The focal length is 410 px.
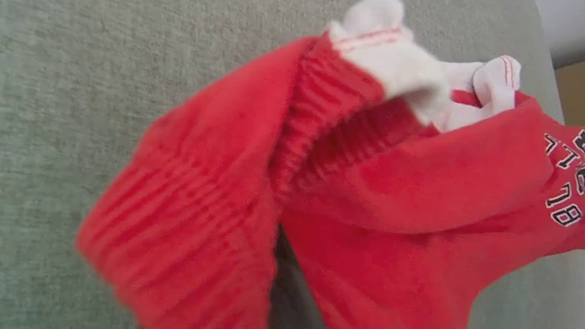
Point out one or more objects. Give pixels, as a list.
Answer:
- gathered waistband (192,241)

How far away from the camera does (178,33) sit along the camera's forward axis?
0.421 ft

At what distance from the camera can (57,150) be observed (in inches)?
4.00

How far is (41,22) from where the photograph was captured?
101 mm

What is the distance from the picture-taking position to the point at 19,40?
0.10 meters

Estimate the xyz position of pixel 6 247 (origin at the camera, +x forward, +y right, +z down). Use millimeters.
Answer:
(93, -70, 21)

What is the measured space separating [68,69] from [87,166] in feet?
0.09

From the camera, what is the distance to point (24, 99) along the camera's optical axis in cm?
9.7

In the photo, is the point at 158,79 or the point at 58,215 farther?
the point at 158,79

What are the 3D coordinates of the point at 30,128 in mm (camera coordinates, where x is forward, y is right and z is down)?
(97, -68, -9)

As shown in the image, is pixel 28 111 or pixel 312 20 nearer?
pixel 28 111

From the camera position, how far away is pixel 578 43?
98.2 centimetres

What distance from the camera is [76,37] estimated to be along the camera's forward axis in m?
0.11

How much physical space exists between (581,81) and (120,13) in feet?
3.58

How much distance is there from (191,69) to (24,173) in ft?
0.19

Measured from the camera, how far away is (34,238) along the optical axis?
98 mm

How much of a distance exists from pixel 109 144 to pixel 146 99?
1.8 centimetres

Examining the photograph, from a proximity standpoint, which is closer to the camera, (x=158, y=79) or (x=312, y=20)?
(x=158, y=79)
